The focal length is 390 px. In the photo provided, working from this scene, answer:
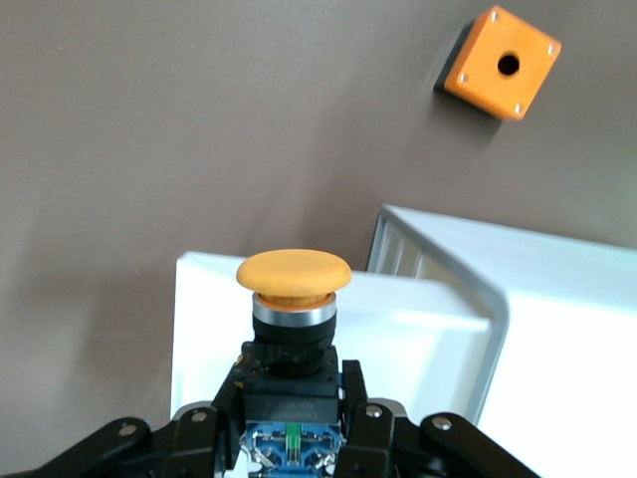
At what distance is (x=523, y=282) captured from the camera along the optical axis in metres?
0.204

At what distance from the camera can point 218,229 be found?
44.8cm

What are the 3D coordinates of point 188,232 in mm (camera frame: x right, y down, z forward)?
(-154, -9, 447)

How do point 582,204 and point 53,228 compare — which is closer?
point 53,228

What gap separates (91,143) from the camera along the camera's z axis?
0.413 m

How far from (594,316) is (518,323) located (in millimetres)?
36

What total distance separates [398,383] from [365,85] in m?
0.317

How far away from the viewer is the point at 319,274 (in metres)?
0.129

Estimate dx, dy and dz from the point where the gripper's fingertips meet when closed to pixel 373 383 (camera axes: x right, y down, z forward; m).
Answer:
(0.041, 0.022, 0.055)

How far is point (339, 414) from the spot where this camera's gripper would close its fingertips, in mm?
34

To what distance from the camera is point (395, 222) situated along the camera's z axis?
38.6 cm

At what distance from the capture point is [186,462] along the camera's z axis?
88mm

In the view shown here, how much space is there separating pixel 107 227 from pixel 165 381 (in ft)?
0.698

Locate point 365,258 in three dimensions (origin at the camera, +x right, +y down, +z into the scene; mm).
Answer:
(55, 22, 470)

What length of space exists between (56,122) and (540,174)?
21.50 inches

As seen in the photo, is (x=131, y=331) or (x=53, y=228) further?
(x=131, y=331)

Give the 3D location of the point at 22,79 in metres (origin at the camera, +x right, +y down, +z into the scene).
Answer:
(-0.305, -0.165, 0.391)

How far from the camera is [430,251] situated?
0.288 m

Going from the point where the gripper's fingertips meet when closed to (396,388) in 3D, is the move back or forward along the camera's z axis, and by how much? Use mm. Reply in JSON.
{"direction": "forward", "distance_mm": 54}

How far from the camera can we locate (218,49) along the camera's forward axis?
395 millimetres

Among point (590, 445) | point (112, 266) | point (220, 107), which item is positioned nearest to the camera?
point (590, 445)

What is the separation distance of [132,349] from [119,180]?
212 millimetres

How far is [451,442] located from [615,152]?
1.637ft

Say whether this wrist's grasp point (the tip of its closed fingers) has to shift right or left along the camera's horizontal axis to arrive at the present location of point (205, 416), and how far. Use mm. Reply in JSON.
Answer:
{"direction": "left", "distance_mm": 24}

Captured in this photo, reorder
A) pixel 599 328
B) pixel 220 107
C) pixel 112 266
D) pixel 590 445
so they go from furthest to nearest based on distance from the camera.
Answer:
pixel 112 266
pixel 220 107
pixel 590 445
pixel 599 328

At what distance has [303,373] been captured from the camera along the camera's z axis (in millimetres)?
133

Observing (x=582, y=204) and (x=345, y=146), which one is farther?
(x=582, y=204)
